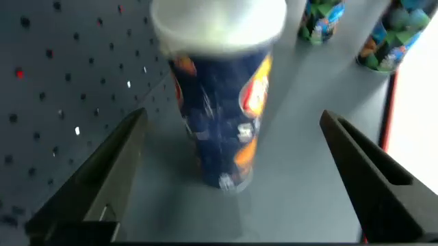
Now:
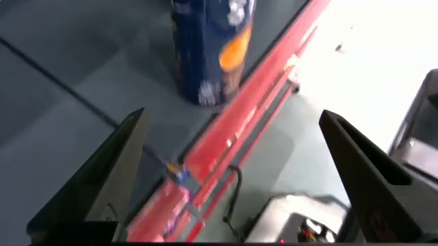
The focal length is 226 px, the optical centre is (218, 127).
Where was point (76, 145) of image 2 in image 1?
out of view
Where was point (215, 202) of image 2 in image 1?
out of view
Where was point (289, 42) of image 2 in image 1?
hidden
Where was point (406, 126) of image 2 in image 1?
out of view
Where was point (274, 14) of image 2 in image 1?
hidden
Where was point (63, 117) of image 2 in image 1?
out of view
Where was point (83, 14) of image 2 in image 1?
[156, 190]
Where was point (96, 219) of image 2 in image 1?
on the gripper
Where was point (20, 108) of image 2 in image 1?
out of view
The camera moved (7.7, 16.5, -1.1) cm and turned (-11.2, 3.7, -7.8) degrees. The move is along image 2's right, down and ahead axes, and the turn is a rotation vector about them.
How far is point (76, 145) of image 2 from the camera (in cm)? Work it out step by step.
Match in image 1: out of view, so can't triangulate
Depth ≈ 22.5 cm
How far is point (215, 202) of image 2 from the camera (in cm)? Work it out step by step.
Match in image 1: out of view, so can't triangulate
Depth ≈ 103.9 cm
